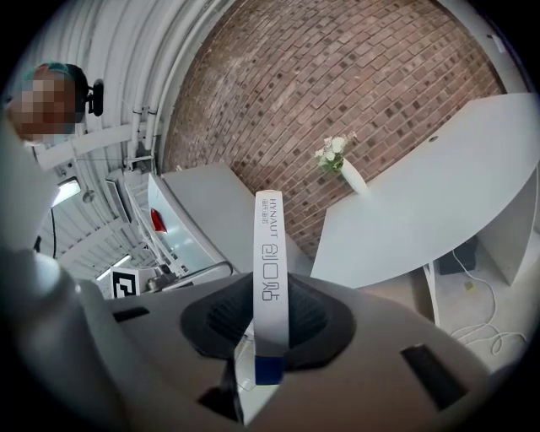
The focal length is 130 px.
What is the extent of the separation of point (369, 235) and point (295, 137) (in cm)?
63.9

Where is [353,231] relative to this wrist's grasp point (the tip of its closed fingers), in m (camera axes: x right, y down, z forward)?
(0.308, 0.011, 0.311)

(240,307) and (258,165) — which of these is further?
(258,165)

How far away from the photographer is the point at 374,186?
52.4cm

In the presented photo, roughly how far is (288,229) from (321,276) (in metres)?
0.653

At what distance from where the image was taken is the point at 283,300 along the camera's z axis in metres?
0.084

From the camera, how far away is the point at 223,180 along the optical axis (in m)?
0.799

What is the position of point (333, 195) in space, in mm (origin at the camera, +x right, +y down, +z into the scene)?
(386, -115, 739)

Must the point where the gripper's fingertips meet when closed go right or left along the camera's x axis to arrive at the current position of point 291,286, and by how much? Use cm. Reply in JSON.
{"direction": "right", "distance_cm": 2.2}

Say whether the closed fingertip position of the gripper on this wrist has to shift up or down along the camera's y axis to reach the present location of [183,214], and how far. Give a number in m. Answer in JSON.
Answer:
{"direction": "up", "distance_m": 0.050}

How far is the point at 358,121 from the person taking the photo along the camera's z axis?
19.66 inches

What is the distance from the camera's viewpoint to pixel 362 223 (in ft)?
1.354

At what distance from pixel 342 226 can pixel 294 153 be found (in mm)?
507

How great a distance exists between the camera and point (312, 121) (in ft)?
1.965

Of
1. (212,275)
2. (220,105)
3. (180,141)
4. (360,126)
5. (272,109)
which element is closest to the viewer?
(212,275)

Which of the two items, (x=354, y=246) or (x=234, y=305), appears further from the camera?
(x=354, y=246)

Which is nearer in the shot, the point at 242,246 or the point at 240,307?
the point at 240,307

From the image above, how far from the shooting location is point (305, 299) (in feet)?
0.235

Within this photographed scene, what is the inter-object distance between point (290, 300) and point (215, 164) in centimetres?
93.2

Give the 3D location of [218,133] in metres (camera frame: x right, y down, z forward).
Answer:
(-0.412, -0.637, 0.879)

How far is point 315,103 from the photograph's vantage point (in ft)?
1.785

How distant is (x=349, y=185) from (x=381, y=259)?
1.785 ft

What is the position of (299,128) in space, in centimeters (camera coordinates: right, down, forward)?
(16.6, -48.9, 64.7)

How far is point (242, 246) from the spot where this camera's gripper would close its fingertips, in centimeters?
57.5

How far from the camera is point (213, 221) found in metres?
0.607

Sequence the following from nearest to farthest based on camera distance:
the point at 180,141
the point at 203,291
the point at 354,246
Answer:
1. the point at 203,291
2. the point at 354,246
3. the point at 180,141

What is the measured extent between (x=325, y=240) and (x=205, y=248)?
20.17 inches
